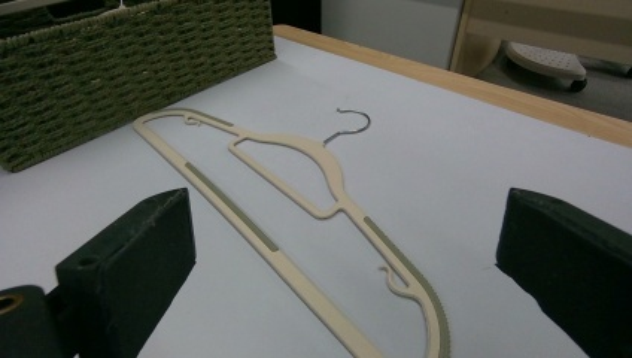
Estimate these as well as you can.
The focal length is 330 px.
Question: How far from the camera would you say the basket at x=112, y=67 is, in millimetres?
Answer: It's about 365 mm away.

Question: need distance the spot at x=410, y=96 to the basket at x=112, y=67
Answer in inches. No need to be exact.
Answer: Somewhere around 14 in.

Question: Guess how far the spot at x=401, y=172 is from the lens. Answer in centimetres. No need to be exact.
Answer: 31 cm from the camera.

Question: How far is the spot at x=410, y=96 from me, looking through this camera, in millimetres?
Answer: It's 414 mm away.

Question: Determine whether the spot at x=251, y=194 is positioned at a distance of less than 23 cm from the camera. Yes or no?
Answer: No.

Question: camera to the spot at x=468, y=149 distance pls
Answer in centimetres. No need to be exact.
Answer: About 33 cm from the camera.

